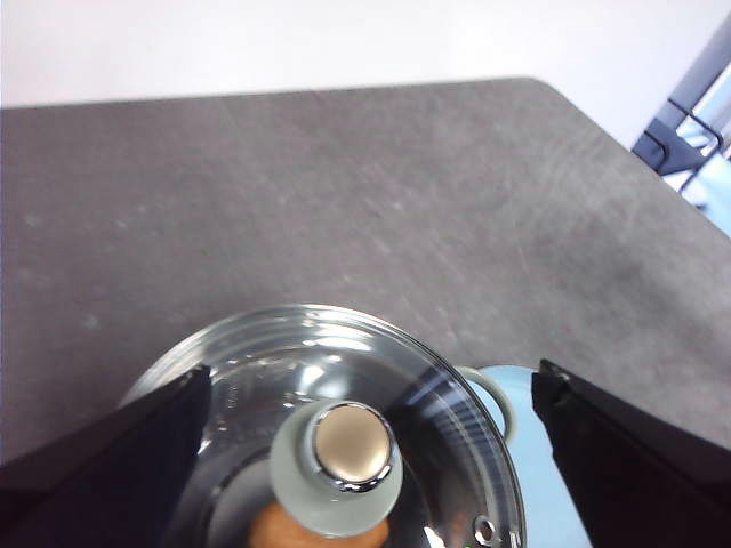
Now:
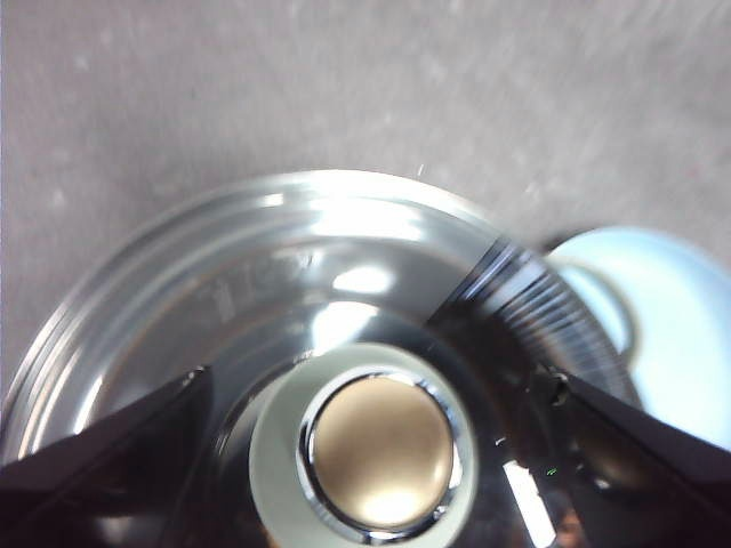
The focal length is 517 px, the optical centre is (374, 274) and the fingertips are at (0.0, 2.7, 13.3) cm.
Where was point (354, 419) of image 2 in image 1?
[338, 425]
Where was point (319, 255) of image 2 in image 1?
[305, 359]
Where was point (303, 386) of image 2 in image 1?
[306, 416]
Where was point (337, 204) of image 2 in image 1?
[320, 325]
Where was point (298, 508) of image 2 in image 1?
[303, 482]
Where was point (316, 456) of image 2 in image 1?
[317, 441]
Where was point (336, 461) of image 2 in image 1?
[326, 445]
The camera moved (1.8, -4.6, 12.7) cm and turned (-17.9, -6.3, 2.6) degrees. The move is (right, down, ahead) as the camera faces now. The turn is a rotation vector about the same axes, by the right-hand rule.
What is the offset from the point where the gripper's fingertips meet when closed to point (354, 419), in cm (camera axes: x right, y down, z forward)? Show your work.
Same point in image 1: (338, 425)
Lens distortion: small
With the camera's turn undone = (338, 425) rotated by (17.9, 6.3, -2.6) degrees = (399, 259)
Shift in y = 259 - 419 = -160 px
Pixels from centre = 259 - 274 = -15 px
Depth = (focal length × move down - pixels from centre × move ahead) / shift = (517 × (-4.6) - (-15) × 12.7) / (-160) = (-2378.2 - (-190.5)) / (-160) = -2187.7 / (-160) = 13.7 cm
Right of the camera = (x - centre x) × depth / focal length = (354 - 374) × 13.7 / 517 = -0.5 cm
Down from the camera = (y - centre y) × depth / focal length = (419 - 274) × 13.7 / 517 = 3.8 cm
Offset = (right, down, depth) - fingertips = (-0.5, 3.8, 13.7) - (0.0, 2.7, 13.3) = (-0.5, 1.1, 0.4) cm
Between the fingers? maybe
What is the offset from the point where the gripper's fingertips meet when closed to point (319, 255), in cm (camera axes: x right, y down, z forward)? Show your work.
Same point in image 1: (305, 359)
Lens distortion: small
With the camera's turn undone = (305, 359) rotated by (17.9, 6.3, -2.6) degrees = (363, 198)
Shift in y = 198 - 255 = -57 px
Pixels from centre = 198 - 274 = -76 px
Depth = (focal length × move down - pixels from centre × move ahead) / shift = (517 × (-4.6) - (-76) × 12.7) / (-57) = (-2378.2 - (-965.2)) / (-57) = -1413 / (-57) = 24.8 cm
Right of the camera = (x - centre x) × depth / focal length = (319 - 374) × 24.8 / 517 = -2.6 cm
Down from the camera = (y - centre y) × depth / focal length = (255 - 274) × 24.8 / 517 = -0.9 cm
Offset = (right, down, depth) - fingertips = (-2.6, -0.9, 24.8) - (0.0, 2.7, 13.3) = (-2.6, -3.6, 11.5) cm
Between the fingers? no
